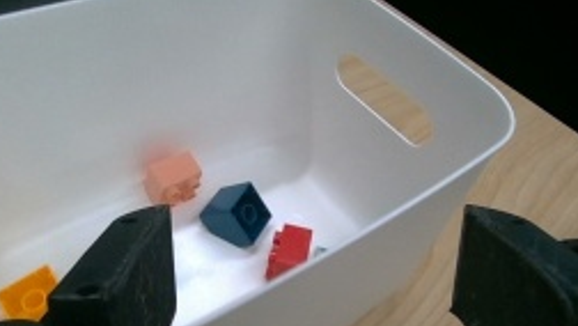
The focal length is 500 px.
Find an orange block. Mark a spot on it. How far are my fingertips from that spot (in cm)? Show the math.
Where the fingertips would meet: pixel (311, 247), depth ≈ 11.4 cm
Orange block: pixel (173, 182), depth ≈ 33.1 cm
Ahead = object depth - fingertip depth = 33.1 - 11.4 = 21.7 cm
Right of the fingertips ≈ -7.3 cm
Down from the fingertips ≈ -2.9 cm
Distance = √(ahead² + right² + down²) = √(21.7² + (-7.3)² + (-2.9)²) = 23.1 cm
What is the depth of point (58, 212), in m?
0.321
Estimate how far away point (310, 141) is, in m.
0.382
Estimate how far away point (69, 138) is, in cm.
29.3
